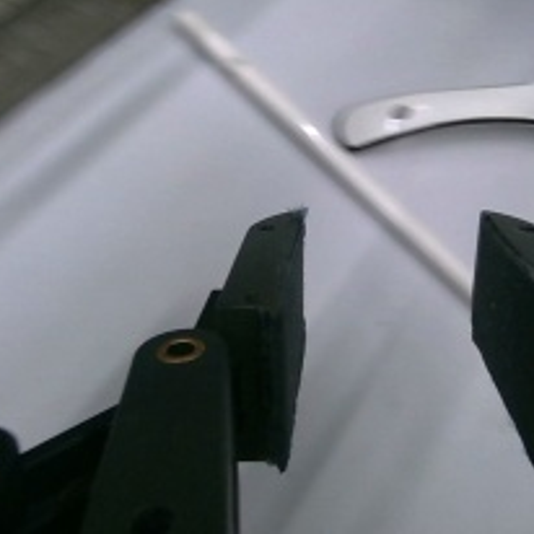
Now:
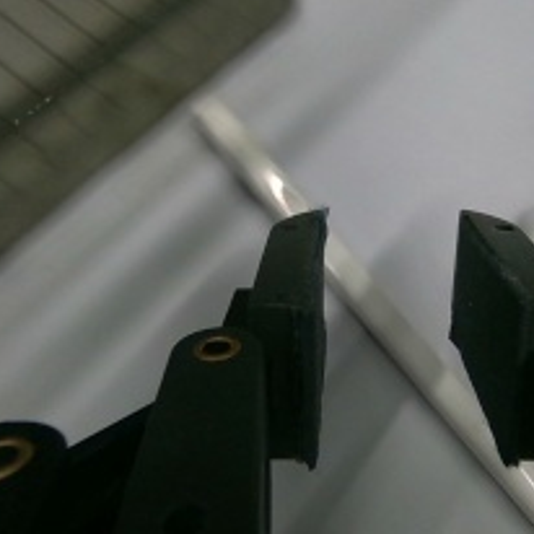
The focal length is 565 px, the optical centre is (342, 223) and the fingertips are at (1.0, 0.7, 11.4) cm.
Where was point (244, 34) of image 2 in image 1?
[134, 6]
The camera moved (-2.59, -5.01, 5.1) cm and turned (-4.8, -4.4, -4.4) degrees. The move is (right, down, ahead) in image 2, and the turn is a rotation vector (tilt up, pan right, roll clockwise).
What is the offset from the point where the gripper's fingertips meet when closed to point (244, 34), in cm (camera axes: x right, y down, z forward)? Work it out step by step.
Match in image 1: (134, 6)
Lens distortion: small
Without the rotation = (134, 6) rotated by (4.8, 4.4, 4.4) degrees = (194, -58)
Shift in y = -58 − 34 = -92 px
Pixels from centre = -58 − 223 = -281 px
Depth = (focal length × move down − pixels from centre × move ahead) ÷ shift = (565 × (-5.01) − (-281) × 5.1) ÷ (-92) = (-2830.65 − (-1433.1)) ÷ (-92) = -1397.55 ÷ (-92) = 15.2 cm
Right of the camera = (x − centre x) × depth ÷ focal length = (244 − 342) × 15.2 ÷ 565 = -2.6 cm
Down from the camera = (y − centre y) × depth ÷ focal length = (34 − 223) × 15.2 ÷ 565 = -5.1 cm
From the fingertips = (right, down, depth) − fingertips = (-2.6, -5.1, 15.2) − (1.0, 0.7, 11.4) = (-3.6, -5.8, 3.8) cm
If I closed now, would that point be between the fingertips? no
